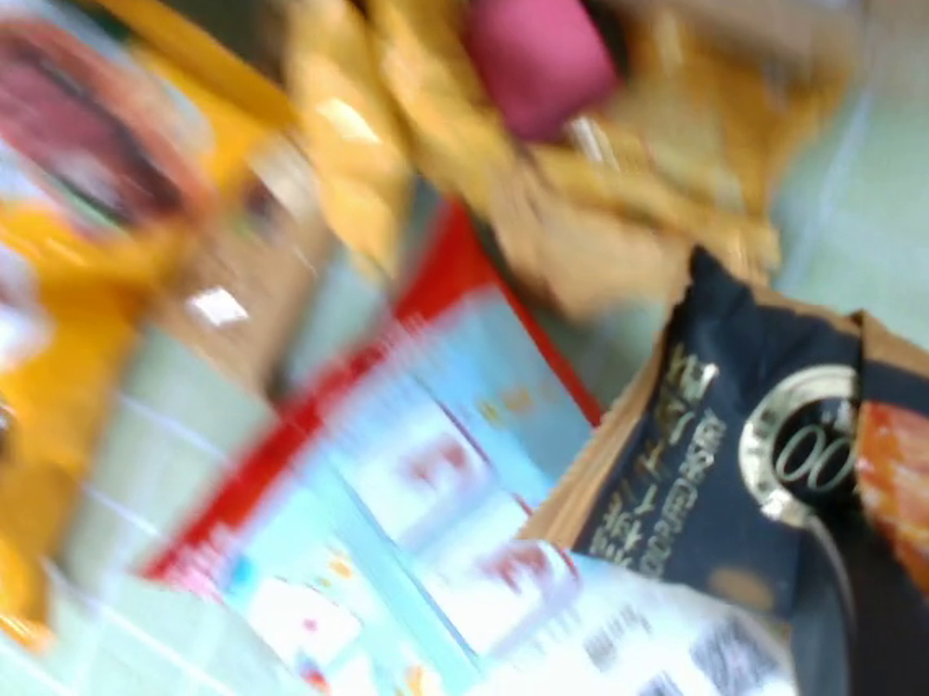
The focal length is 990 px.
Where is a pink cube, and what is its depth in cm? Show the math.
Position in the image: (538, 51)
Opposite edges: (481, 78), (589, 17)
Apparent size = sqrt((589 - 481)**2 + (78 - 17)**2) = 124 px
Actual size ~ 3.8 cm
Distance = focal length * actual size / apparent size = 990 * 3.8 / 124 = 30.3 cm
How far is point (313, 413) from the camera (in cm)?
32.1
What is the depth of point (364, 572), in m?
0.299
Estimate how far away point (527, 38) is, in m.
0.309
